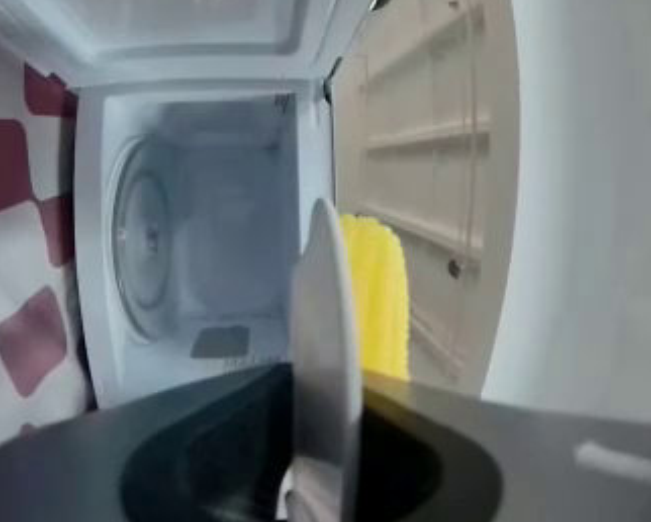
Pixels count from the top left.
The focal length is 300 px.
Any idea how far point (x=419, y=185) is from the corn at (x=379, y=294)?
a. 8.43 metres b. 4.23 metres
b

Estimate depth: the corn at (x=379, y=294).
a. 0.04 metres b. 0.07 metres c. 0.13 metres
c

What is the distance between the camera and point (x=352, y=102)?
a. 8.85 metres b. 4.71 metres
b

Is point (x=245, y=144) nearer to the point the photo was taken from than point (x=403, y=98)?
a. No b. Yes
b

